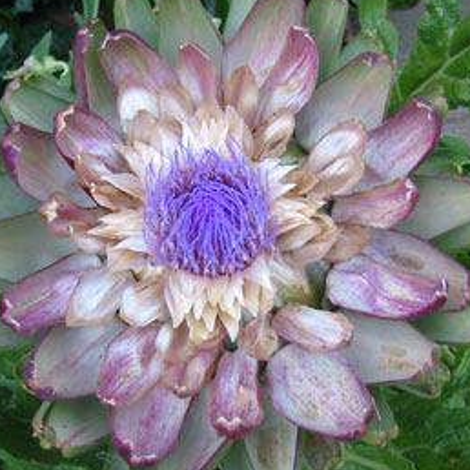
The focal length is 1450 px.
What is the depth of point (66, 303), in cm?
41.6
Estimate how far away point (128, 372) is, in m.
0.408
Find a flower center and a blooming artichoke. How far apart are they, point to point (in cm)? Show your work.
Flower center: pixel (206, 212), depth ≈ 42.4 cm
Blooming artichoke: pixel (217, 239), depth ≈ 42.0 cm
Offset across the image ≈ 0.9 cm
Depth offset = 42.4 − 42.0 = 0.4 cm
Distance = √(offset across the image² + depth offset²) = √(0.9² + 0.4²) = 1.0 cm
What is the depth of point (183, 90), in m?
0.429
